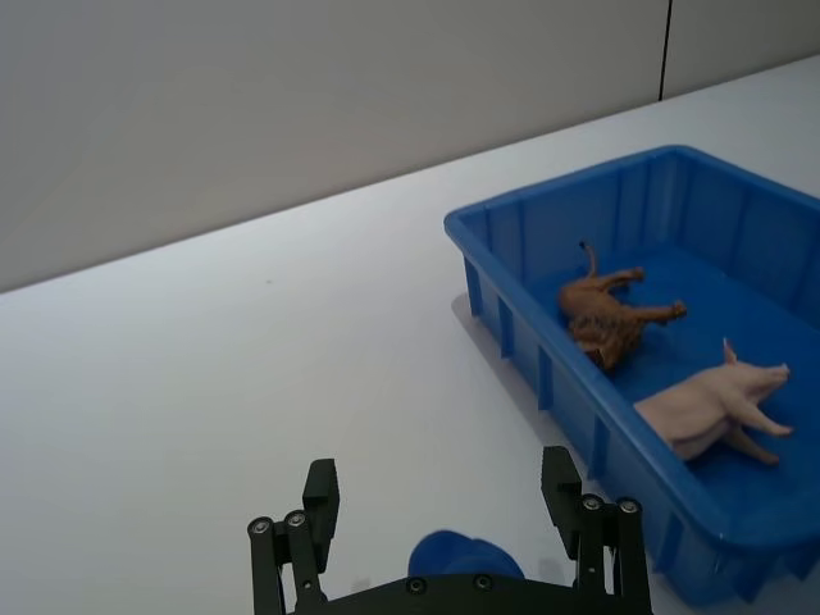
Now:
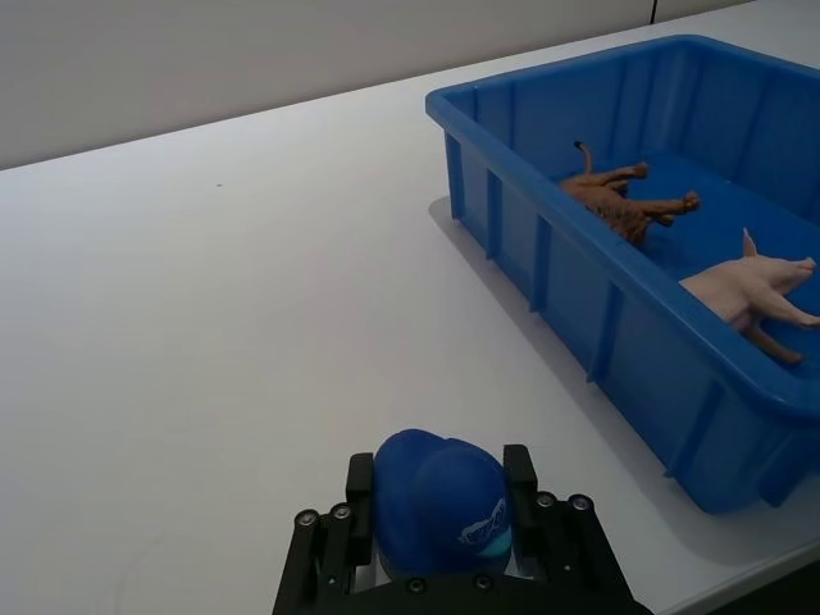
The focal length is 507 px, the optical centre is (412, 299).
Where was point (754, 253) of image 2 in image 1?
[733, 360]
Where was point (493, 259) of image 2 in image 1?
[508, 357]
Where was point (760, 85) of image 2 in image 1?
[741, 196]
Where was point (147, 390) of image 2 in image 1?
[216, 485]
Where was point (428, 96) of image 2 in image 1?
[446, 218]
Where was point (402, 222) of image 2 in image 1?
[428, 318]
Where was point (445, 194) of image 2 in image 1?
[465, 294]
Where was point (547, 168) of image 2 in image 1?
[556, 265]
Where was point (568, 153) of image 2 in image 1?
[574, 252]
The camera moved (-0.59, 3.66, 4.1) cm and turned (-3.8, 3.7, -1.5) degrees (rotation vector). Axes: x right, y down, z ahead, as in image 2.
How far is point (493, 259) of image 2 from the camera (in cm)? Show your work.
Same point in image 1: (508, 357)
Lens distortion: small
Corrected for the turn = (508, 357) rotated by (3.8, -3.7, 1.5) degrees = (473, 325)
Disparity in y = 325 − 259 = 66 px
Pixels from centre = 325 − 299 = 26 px
Depth = (focal length × move down − pixels from centre × move ahead) ÷ disparity = (507 × 3.66 − 26 × 4.1) ÷ 66 = (1855.62 − 106.6) ÷ 66 = 1749.02 ÷ 66 = 26.5 cm
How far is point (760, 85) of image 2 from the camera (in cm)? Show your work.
Same point in image 1: (741, 196)
Lens distortion: small
Corrected for the turn = (741, 196) rotated by (3.8, -3.7, 1.5) degrees = (704, 173)
Disparity in y = 173 − 85 = 88 px
Pixels from centre = 173 − 299 = -126 px
Depth = (focal length × move down − pixels from centre × move ahead) ÷ disparity = (507 × 3.66 − (-126) × 4.1) ÷ 88 = (1855.62 − (-516.6)) ÷ 88 = 2372.22 ÷ 88 = 27.0 cm
